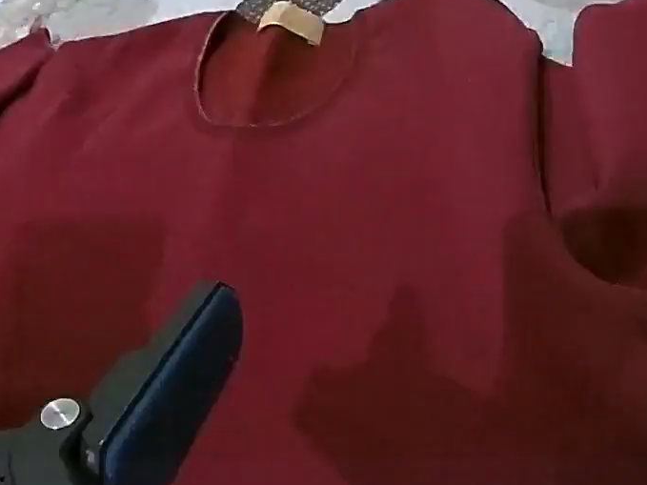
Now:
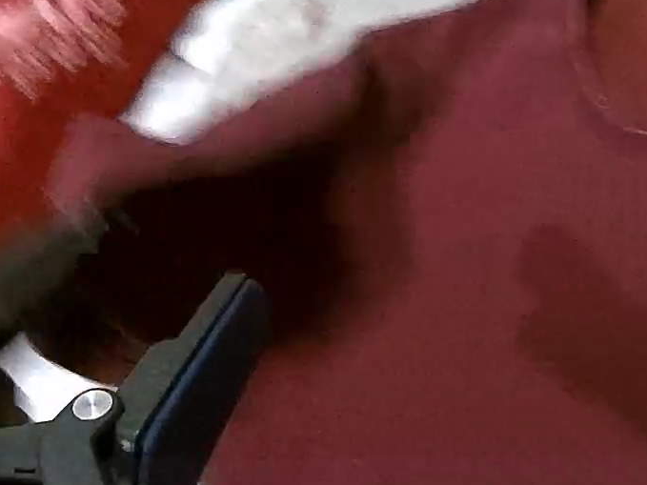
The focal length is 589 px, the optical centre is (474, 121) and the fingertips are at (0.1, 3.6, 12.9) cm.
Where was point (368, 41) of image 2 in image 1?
[62, 48]
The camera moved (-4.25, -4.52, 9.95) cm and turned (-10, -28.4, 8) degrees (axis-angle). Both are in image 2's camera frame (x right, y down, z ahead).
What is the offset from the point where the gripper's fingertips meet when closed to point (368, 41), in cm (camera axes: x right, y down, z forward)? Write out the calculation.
Match in image 1: (62, 48)
Lens distortion: large, but it has little effect on this depth
Corrected for the turn = (62, 48) rotated by (10, 28.4, -8) degrees = (389, -7)
Shift in y = -7 - 41 = -48 px
Pixels from centre = -7 - 121 = -128 px
Depth = (focal length * move down - pixels from centre * move ahead) / shift = (589 * (-4.52) - (-128) * 9.95) / (-48) = (-2662.28 - (-1273.6)) / (-48) = -1388.68 / (-48) = 28.9 cm
Right of the camera = (x - centre x) * depth / focal length = (368 - 474) * 28.9 / 589 = -5.2 cm
Down from the camera = (y - centre y) * depth / focal length = (41 - 121) * 28.9 / 589 = -3.9 cm
Offset = (right, down, depth) - fingertips = (-5.2, -3.9, 28.9) - (0.1, 3.6, 12.9) = (-5.3, -7.5, 16.0) cm
Between the fingers? no
